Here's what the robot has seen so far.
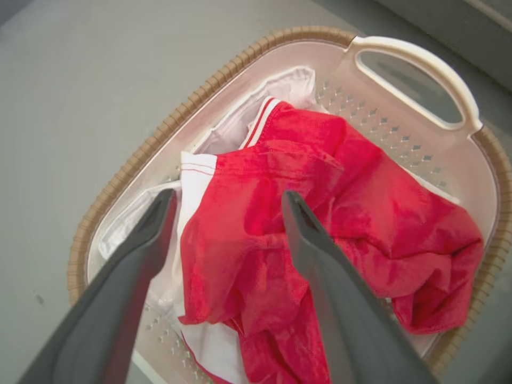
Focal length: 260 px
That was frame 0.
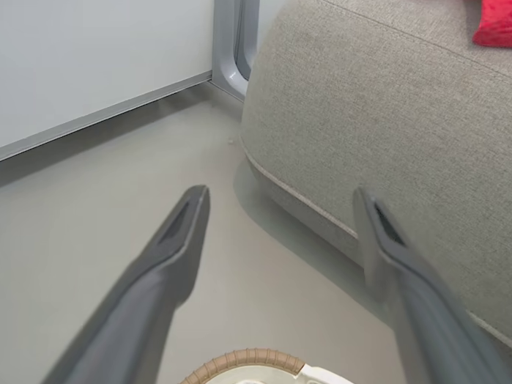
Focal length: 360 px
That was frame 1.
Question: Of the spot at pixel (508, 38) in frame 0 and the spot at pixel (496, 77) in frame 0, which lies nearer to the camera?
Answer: The spot at pixel (508, 38) in frame 0.

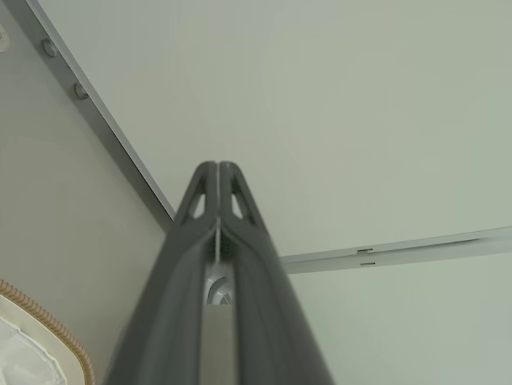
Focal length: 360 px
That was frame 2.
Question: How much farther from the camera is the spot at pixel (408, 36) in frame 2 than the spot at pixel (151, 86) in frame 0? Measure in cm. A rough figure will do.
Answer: 19 cm.

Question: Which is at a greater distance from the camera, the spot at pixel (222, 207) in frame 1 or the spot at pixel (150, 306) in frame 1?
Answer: The spot at pixel (222, 207) in frame 1.

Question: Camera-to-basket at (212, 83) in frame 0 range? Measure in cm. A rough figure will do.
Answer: 19 cm.

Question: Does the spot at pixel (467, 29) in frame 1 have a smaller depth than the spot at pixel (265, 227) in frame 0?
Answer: No.

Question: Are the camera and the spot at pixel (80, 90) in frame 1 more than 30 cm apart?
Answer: Yes.

